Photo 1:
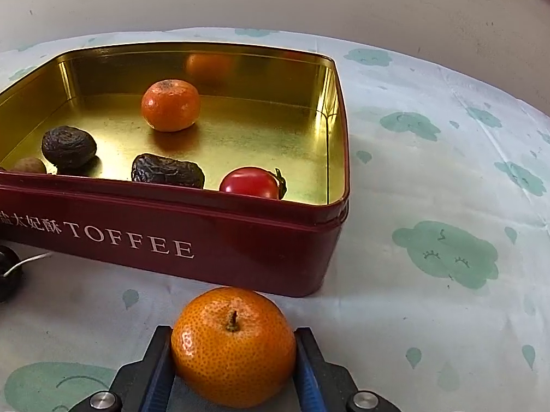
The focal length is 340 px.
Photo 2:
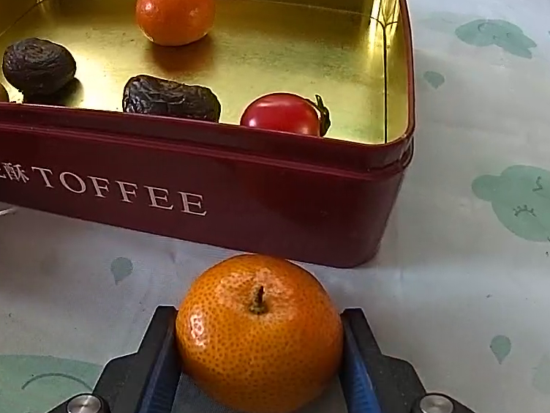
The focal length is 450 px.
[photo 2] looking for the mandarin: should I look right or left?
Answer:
left
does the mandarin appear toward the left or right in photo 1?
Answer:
left
